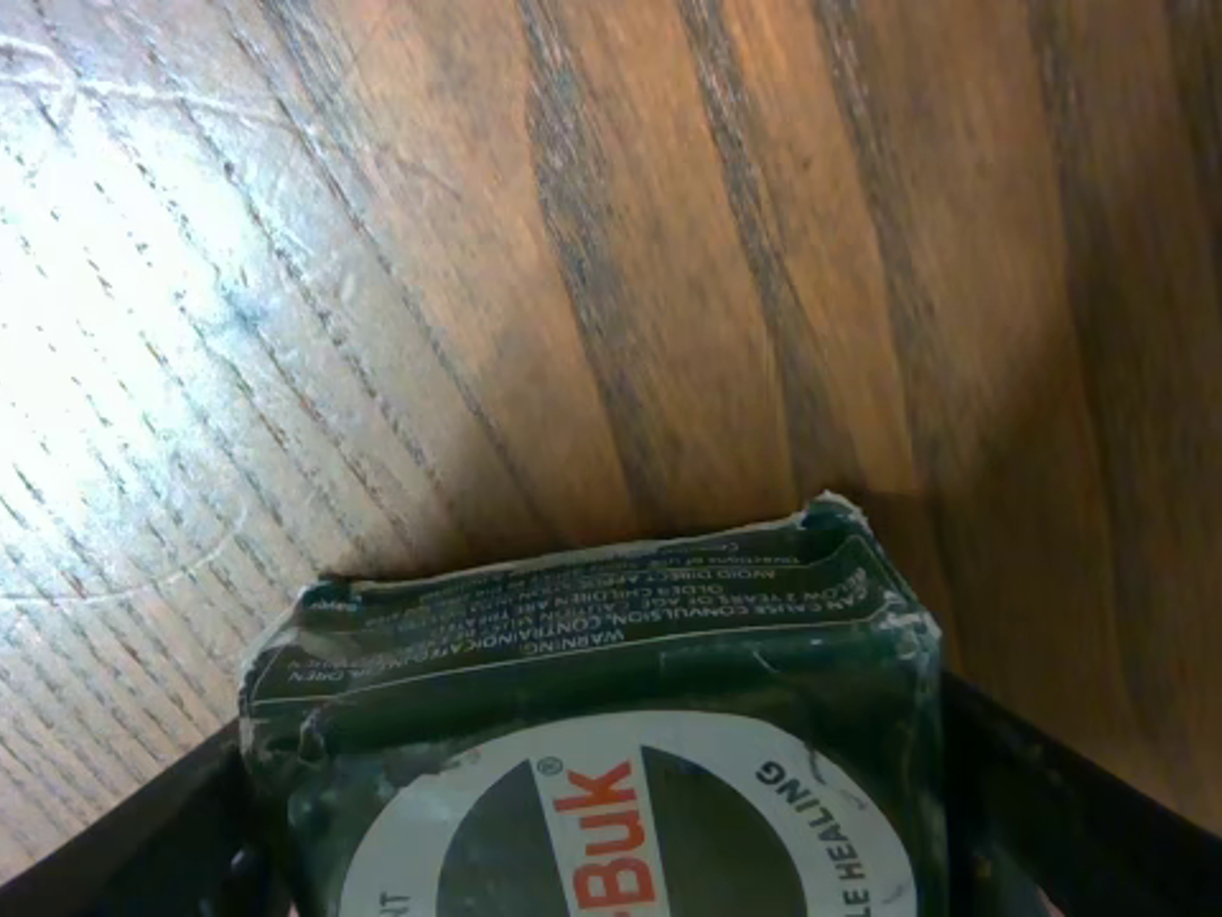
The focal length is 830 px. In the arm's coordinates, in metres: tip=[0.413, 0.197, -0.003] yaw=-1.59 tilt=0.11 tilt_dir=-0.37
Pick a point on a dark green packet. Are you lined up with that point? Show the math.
Dark green packet: pixel (617, 729)
Going straight down, the gripper lands at: (576, 757)
Gap right in the image ≈ 0.004 m
Gap up in the image ≈ 0.018 m
Image right, in the arm's axes = (cos(yaw), sin(yaw)) = (cos(-1.59), sin(-1.59)) = (-0.019, -1.000)
Image up, in the arm's axes = (-sin(yaw), cos(yaw)) = (1.000, -0.019)
Move = gap right × image right + gap up × image up = 0.004 × (-0.019, -1.000) + 0.018 × (1.000, -0.019) = (0.018, -0.004) m
New position = tip + move = (0.413, 0.197) + (0.018, -0.004) = (0.431, 0.193) m
Length of the move = √(0.018² + (-0.004)²) = 0.018 m
Lined up (within 0.02 m)? 0.018 < 0.02, so yes
